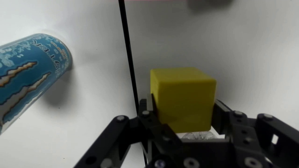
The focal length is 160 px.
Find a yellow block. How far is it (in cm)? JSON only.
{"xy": [187, 108], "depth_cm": 14.2}
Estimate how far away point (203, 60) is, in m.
0.246
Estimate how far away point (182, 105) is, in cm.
14.1
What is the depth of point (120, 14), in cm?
21.4
